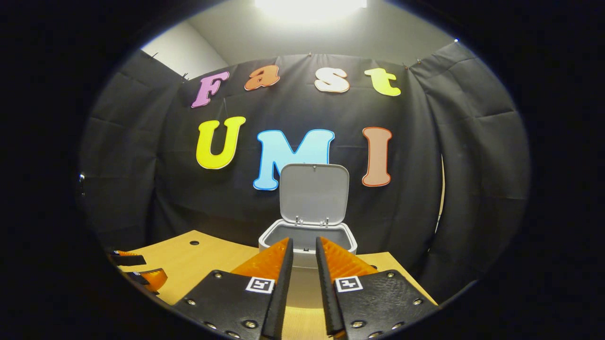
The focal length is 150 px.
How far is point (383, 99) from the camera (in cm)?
61.5
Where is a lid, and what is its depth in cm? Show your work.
Pixel: (314, 183)
Edge pixels: (279, 193), (347, 195)
Span in the image = sqrt((347 - 279)^2 + (195 - 193)^2) = 68 px
Physical span: about 19.7 cm
Depth = focal length * physical span / span in the image = 150 * 19.7 / 68 = 43.5 cm
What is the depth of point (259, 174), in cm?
64.4
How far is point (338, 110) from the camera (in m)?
0.631
